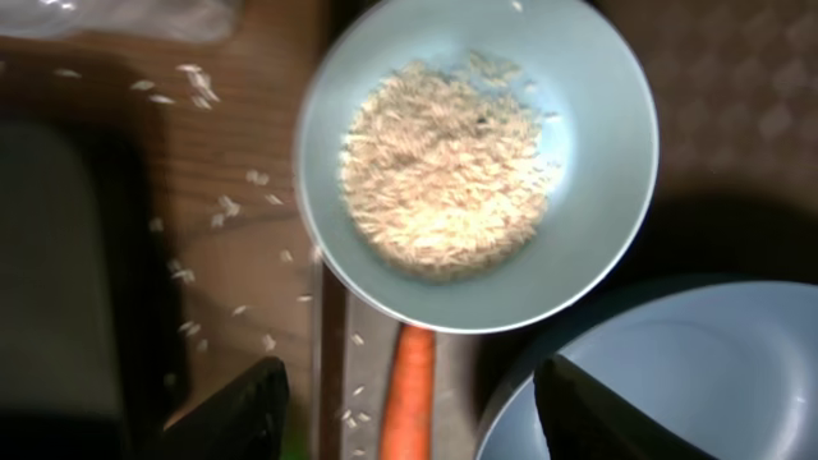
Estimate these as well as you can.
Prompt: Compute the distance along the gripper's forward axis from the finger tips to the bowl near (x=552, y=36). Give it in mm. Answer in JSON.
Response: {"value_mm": 83}

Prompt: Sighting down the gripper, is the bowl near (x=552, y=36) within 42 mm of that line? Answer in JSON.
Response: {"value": false}

